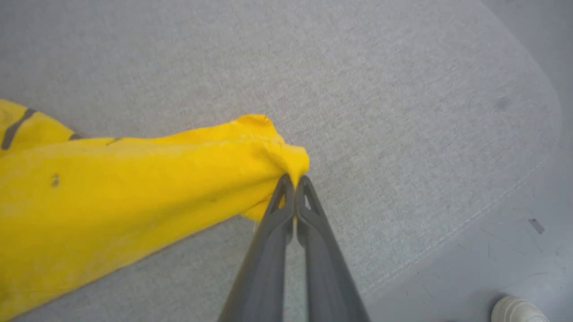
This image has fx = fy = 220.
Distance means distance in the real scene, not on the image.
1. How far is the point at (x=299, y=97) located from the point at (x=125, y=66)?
About 12.7 cm
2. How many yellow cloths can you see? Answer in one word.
One
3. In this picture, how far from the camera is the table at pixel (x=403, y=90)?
About 16.8 cm
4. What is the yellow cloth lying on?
A grey surface with a rounded edge.
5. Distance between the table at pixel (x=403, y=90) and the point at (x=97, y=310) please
About 24.9 cm
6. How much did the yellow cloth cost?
I can't tell the cloth's price from this photo.
